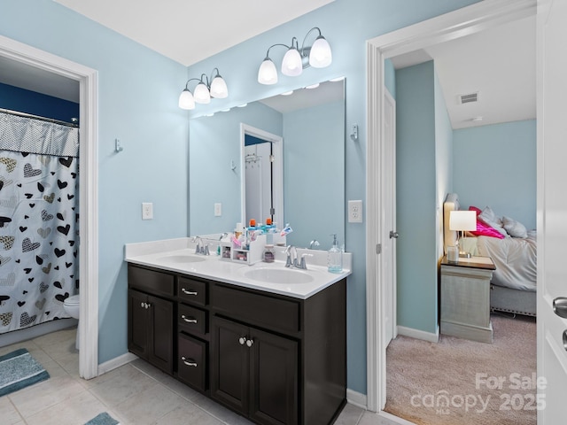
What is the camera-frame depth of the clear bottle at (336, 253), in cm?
176.8
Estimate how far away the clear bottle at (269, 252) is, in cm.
202.3
